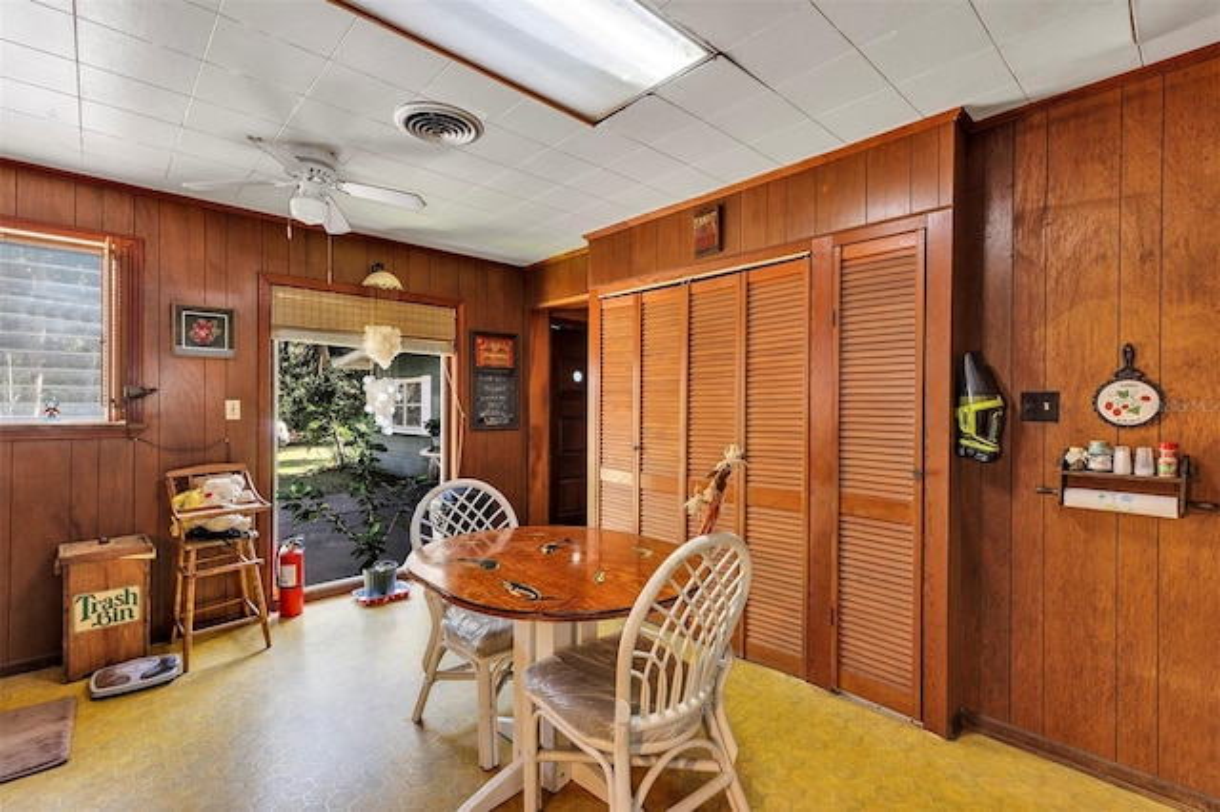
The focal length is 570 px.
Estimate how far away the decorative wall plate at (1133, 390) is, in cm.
203.5
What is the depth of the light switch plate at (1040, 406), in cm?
223.2
